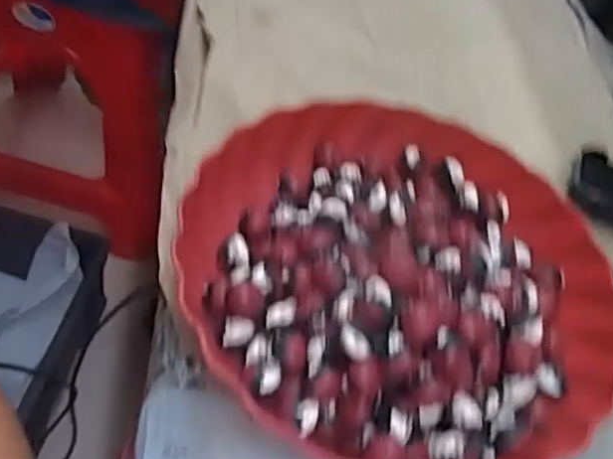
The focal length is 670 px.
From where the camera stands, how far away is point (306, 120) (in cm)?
42.2

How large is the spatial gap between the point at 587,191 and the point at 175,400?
1.023ft

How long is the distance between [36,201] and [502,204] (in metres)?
0.938

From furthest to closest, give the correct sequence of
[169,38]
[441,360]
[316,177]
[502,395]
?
[169,38], [316,177], [502,395], [441,360]

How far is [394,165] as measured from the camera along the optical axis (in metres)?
0.458

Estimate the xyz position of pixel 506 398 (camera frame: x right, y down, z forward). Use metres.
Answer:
(0.100, 0.086, 0.344)

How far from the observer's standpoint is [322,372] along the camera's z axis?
12.39 inches

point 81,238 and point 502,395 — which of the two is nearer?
point 502,395

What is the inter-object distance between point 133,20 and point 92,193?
372 mm

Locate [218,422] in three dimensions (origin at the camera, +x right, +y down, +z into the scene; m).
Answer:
(-0.044, 0.097, 0.331)

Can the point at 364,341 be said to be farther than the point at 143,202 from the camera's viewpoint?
No

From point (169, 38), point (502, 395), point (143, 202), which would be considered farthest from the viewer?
point (143, 202)

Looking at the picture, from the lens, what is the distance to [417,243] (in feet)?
1.155

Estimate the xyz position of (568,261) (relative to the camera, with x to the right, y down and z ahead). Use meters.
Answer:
(0.156, 0.020, 0.410)

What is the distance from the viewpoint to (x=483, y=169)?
1.441 feet

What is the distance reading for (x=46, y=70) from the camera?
1.435 m

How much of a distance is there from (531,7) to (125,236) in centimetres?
77.8

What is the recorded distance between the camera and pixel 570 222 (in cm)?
41.4

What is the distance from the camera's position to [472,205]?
0.421 m

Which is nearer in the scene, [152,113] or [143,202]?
[152,113]

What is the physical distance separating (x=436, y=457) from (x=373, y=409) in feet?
0.117

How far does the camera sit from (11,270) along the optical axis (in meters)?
1.094

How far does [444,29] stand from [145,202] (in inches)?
25.46
